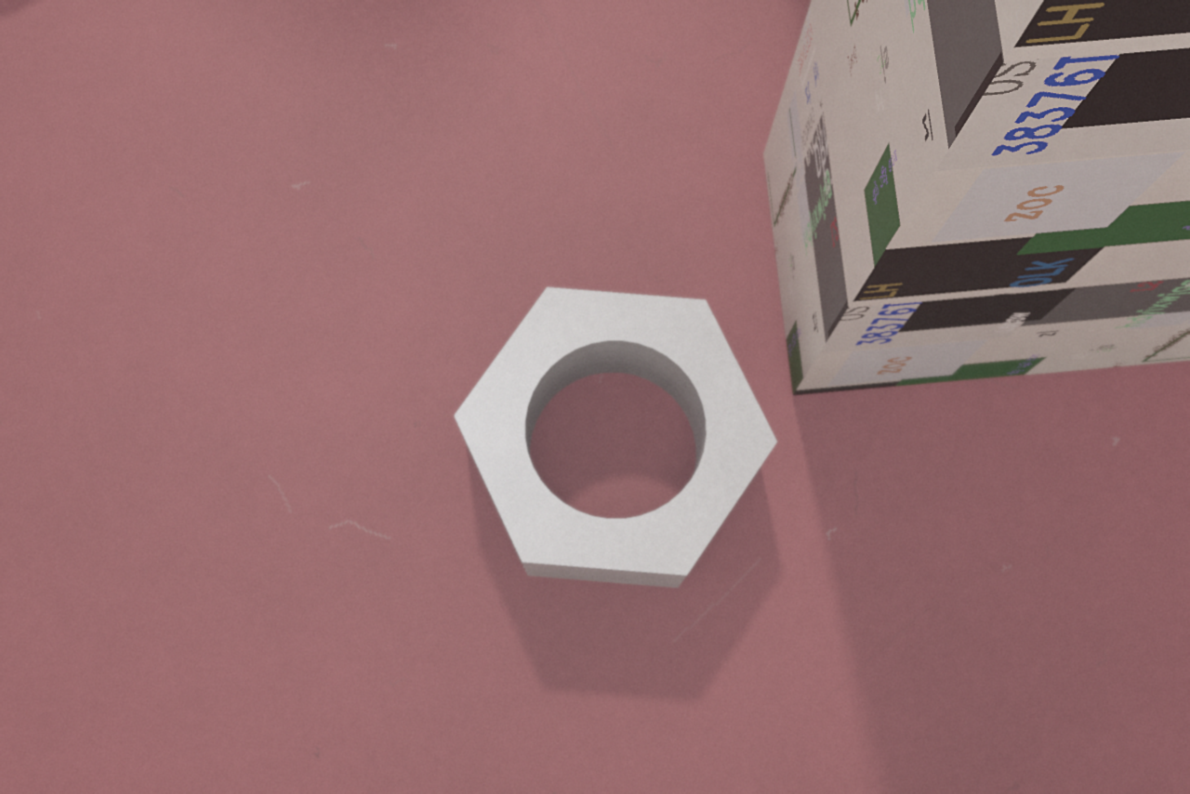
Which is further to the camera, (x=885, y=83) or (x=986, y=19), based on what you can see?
(x=885, y=83)

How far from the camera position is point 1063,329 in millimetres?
208

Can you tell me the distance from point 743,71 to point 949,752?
109 mm

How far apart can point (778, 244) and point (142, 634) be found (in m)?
0.110

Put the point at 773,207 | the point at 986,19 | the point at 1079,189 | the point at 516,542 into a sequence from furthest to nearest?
the point at 773,207 > the point at 516,542 > the point at 1079,189 > the point at 986,19

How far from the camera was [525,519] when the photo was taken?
212 mm

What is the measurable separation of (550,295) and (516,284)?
23 millimetres

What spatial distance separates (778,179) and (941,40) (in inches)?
3.81

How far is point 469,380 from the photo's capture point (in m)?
0.237

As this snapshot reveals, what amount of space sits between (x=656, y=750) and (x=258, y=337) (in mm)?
86

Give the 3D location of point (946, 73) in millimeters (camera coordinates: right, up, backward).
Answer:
(30, 27, -133)

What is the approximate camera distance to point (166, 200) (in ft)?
0.795

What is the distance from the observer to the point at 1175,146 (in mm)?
139

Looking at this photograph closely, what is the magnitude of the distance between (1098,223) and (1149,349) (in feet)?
0.237

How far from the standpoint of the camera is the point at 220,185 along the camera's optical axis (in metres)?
0.243

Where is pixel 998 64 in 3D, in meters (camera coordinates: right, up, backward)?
(0.030, 0.025, -0.118)

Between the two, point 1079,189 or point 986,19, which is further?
point 1079,189

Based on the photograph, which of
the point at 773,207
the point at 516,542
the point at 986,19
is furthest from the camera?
the point at 773,207

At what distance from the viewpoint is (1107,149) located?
138mm

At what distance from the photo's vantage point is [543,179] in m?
0.243

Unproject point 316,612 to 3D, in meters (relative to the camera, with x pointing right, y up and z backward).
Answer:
(-0.041, -0.032, -0.229)

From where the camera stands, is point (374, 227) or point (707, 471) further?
point (374, 227)

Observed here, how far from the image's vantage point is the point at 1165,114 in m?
0.131
